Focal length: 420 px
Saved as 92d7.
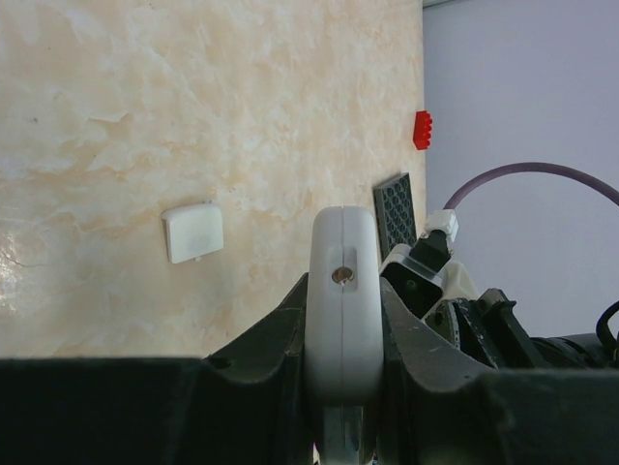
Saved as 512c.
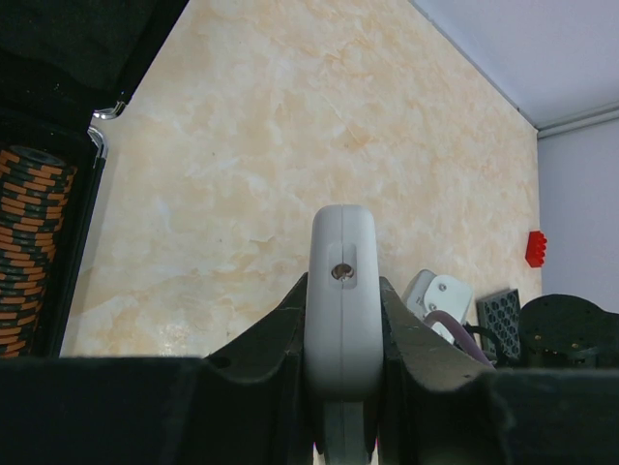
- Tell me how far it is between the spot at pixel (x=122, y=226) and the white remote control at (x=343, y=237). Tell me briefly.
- Best guess: 9.6 inches.
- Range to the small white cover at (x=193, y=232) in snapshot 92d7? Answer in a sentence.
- It's about 11.8 inches away.
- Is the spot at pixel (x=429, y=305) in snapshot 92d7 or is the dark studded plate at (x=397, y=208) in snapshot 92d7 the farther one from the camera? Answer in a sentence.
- I think the dark studded plate at (x=397, y=208) in snapshot 92d7.
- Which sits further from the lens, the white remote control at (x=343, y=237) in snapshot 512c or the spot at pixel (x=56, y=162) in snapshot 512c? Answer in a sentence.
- The farther one is the spot at pixel (x=56, y=162) in snapshot 512c.
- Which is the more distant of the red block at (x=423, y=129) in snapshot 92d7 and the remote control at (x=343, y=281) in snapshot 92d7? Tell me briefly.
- The red block, I'd say.
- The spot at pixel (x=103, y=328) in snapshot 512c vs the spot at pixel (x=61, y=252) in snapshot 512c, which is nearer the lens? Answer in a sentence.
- The spot at pixel (x=61, y=252) in snapshot 512c is closer.
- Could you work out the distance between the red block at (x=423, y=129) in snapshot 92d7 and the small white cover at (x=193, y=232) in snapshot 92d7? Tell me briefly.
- Best guess: 22.0 inches.
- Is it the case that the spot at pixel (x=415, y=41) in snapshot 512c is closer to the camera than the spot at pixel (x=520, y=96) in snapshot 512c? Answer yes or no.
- yes
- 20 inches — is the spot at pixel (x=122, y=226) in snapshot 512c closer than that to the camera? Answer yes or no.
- yes
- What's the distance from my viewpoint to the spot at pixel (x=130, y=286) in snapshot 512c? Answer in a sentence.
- I'd estimate 11.9 inches.
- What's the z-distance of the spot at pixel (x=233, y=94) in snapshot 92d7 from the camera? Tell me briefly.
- Estimated at 13.4 inches.
